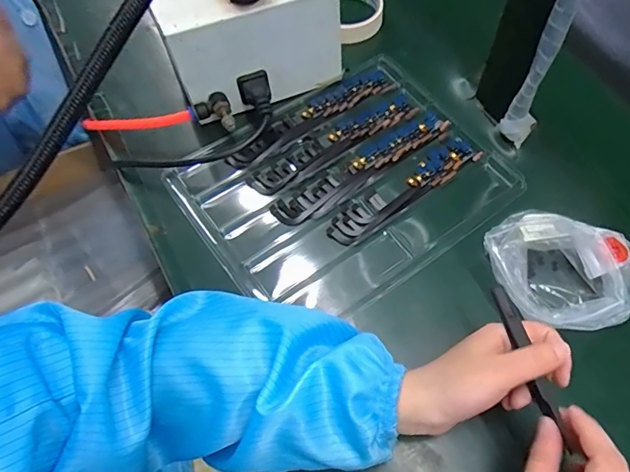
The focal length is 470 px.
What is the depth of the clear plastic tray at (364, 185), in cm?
44.9
